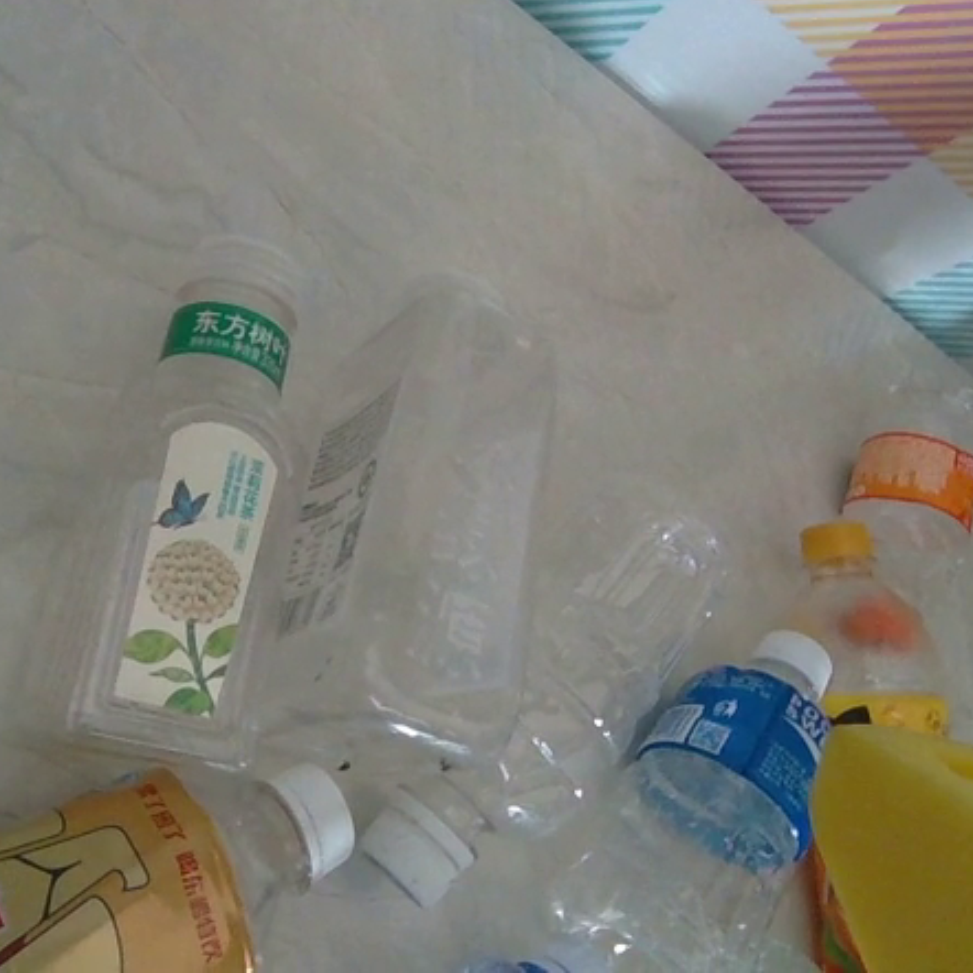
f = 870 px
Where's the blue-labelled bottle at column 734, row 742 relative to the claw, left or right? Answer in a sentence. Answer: Relative to the end effector, the blue-labelled bottle at column 734, row 742 falls on the right.
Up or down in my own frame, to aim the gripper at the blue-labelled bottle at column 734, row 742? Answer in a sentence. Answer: For pointing at the blue-labelled bottle at column 734, row 742, the required vertical shift in the gripper's frame is down.
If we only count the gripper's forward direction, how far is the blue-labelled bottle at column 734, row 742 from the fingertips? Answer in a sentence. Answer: Ignoring sideways offset, the blue-labelled bottle at column 734, row 742 is ahead of the fingertips along the gripper's axis by 0.161 m.
